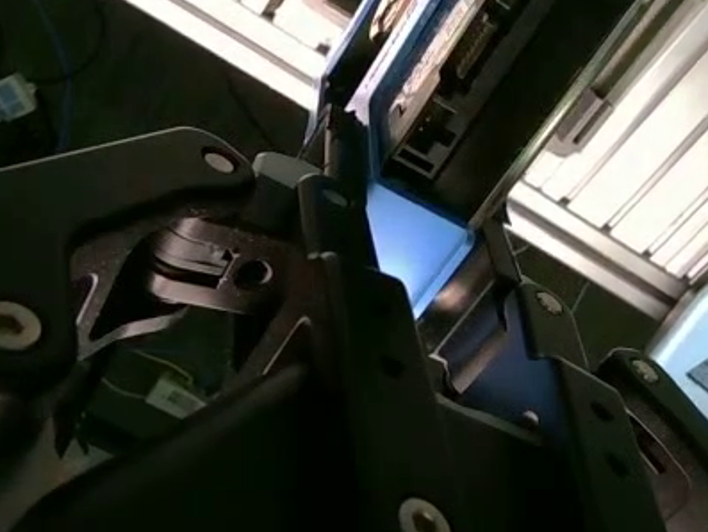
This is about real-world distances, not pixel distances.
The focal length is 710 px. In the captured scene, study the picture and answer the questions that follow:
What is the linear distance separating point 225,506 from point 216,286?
4.8 cm

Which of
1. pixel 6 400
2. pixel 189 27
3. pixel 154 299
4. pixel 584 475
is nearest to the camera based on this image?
pixel 6 400

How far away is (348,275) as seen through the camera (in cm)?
9.5

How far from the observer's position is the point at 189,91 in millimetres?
1325

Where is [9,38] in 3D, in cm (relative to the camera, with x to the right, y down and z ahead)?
(-63.7, -42.1, 127.6)

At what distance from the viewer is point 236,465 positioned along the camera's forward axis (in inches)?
2.80

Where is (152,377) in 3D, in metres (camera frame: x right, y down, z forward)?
(-0.482, 0.265, 1.701)

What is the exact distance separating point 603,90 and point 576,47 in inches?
13.26

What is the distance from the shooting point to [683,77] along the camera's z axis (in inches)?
17.51

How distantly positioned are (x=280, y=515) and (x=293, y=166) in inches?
2.83

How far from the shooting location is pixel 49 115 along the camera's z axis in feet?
4.436

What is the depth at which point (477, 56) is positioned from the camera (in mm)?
129

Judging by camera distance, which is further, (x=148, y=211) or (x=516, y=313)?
(x=516, y=313)

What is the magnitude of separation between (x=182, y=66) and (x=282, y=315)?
1.294 metres

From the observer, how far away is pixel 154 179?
0.097m

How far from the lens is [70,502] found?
6.1cm

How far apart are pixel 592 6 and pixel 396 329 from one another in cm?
7.3

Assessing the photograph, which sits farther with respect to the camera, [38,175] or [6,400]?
[38,175]

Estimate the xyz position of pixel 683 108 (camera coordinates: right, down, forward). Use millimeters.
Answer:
(216, -104, 456)

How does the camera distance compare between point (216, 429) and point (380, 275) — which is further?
point (380, 275)

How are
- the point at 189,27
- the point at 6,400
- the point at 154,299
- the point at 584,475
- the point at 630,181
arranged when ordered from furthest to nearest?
the point at 630,181
the point at 189,27
the point at 154,299
the point at 584,475
the point at 6,400

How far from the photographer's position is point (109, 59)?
1.296 meters

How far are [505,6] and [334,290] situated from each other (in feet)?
0.221
